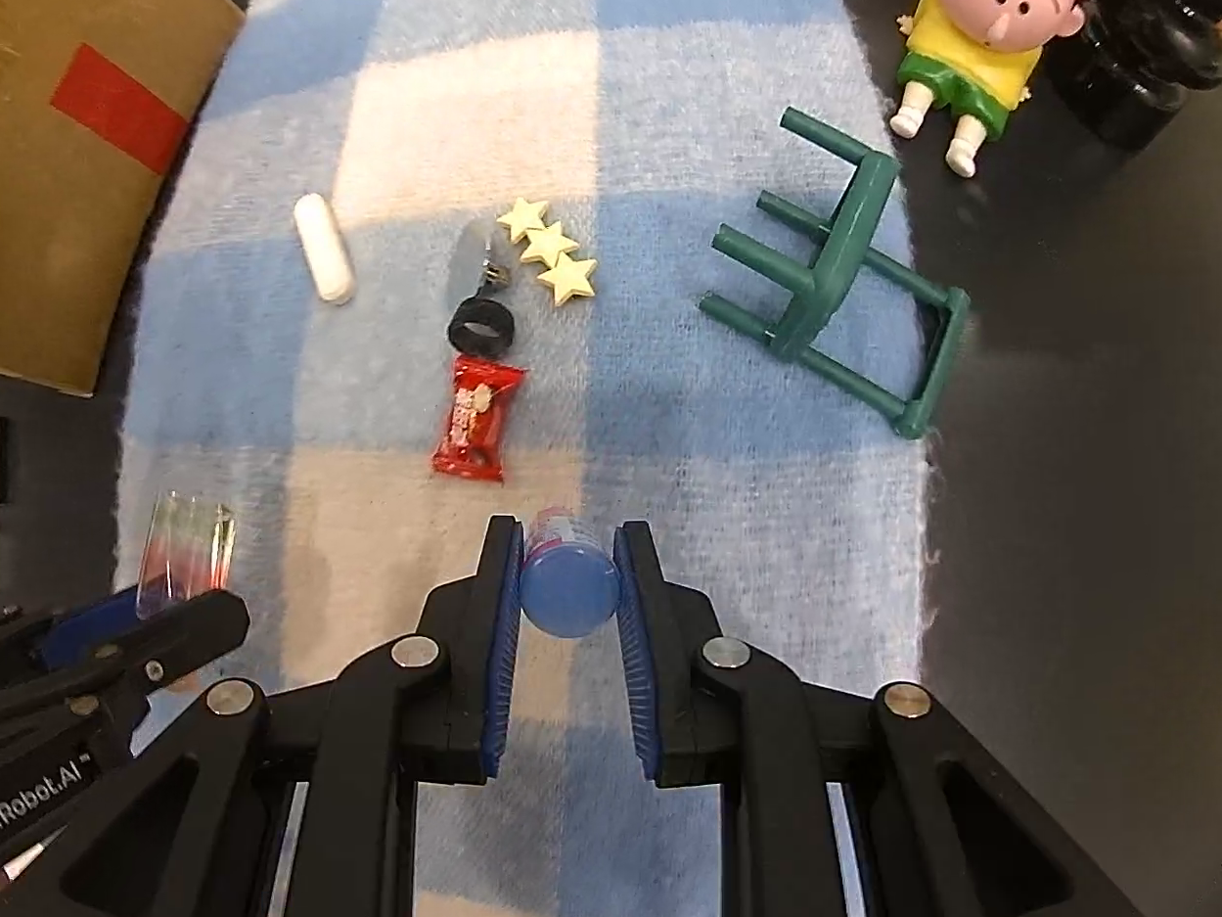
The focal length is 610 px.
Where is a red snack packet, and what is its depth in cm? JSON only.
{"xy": [485, 385], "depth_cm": 22.1}
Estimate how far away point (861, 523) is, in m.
0.194
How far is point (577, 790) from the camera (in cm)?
19.3
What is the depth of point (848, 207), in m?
0.157
